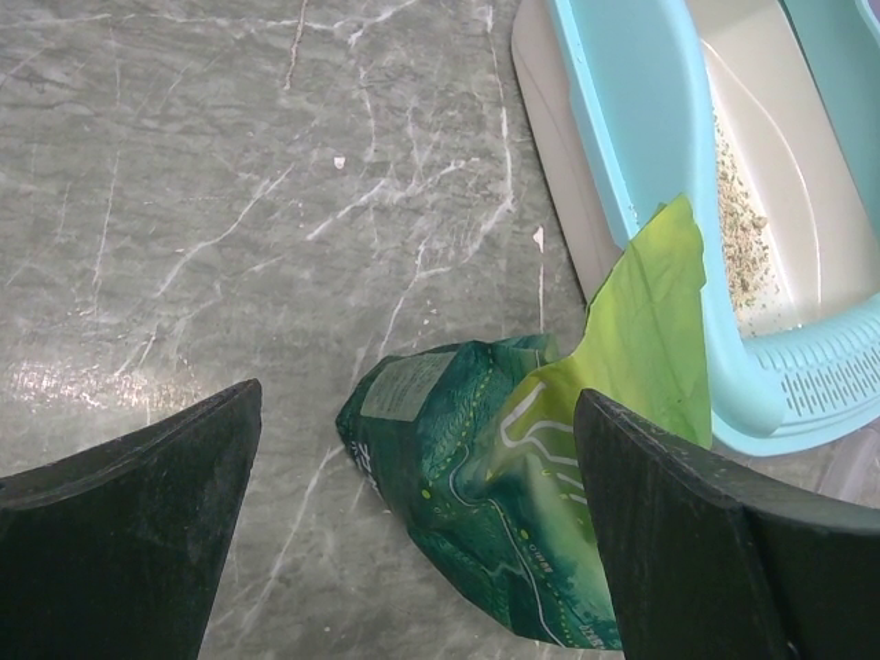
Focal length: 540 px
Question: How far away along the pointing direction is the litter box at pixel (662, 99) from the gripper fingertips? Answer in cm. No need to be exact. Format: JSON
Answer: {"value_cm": 27}

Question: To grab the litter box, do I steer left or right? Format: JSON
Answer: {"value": "right"}

